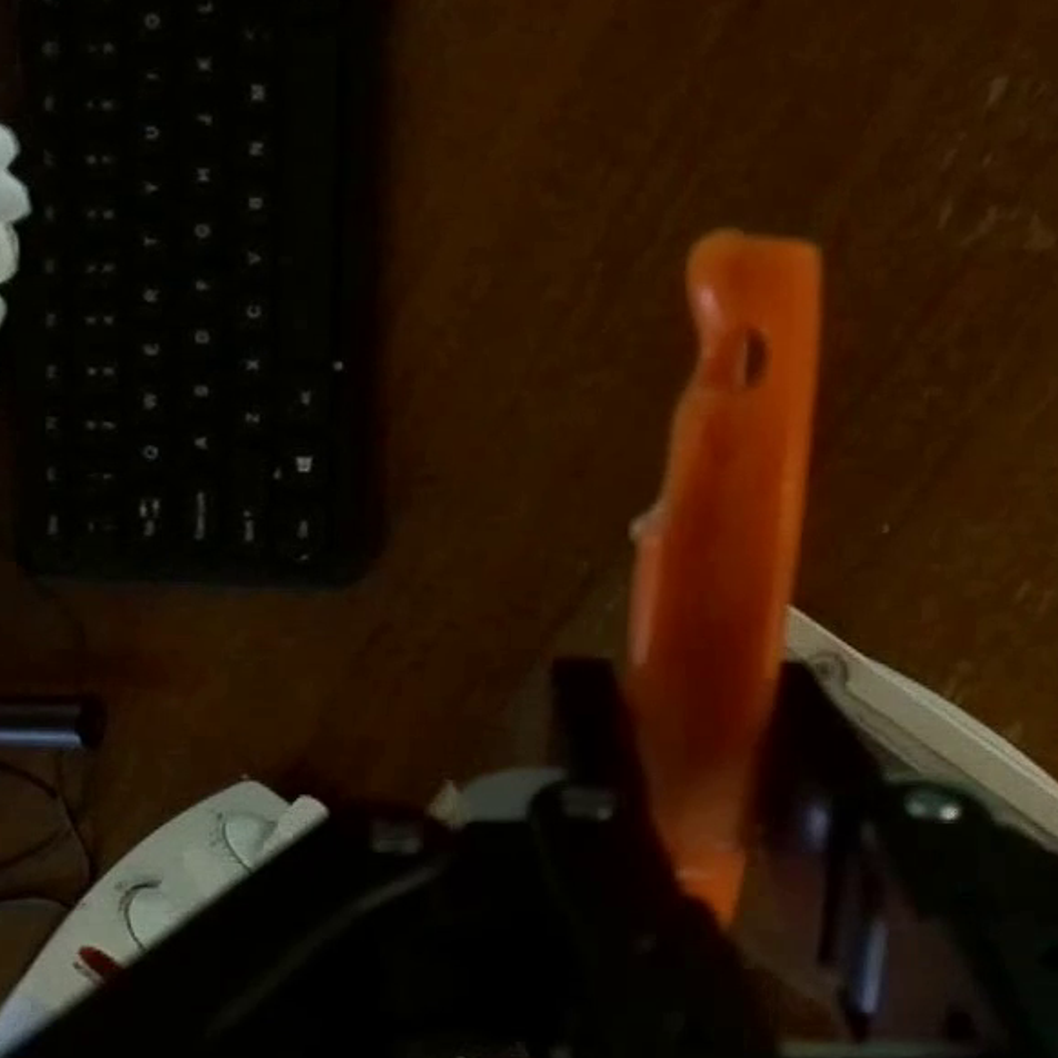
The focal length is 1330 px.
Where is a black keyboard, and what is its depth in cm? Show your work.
Pixel: (193, 289)
Edge pixels: (20, 267), (371, 267)
Apparent size = 371 − 20 = 351 px
True size ≈ 12.9 cm
Depth = focal length × true size / apparent size = 1330 × 12.9 / 351 = 48.9 cm
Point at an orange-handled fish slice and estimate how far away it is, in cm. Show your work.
Pixel: (718, 535)
Edge pixels: (637, 563), (793, 586)
Apparent size = √((793 − 637)² + (586 − 563)²) = 158 px
True size ≈ 1.8 cm
Depth = focal length × true size / apparent size = 1330 × 1.8 / 158 = 15.2 cm
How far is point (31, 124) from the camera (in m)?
0.481
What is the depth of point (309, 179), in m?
0.472
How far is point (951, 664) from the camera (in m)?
0.469
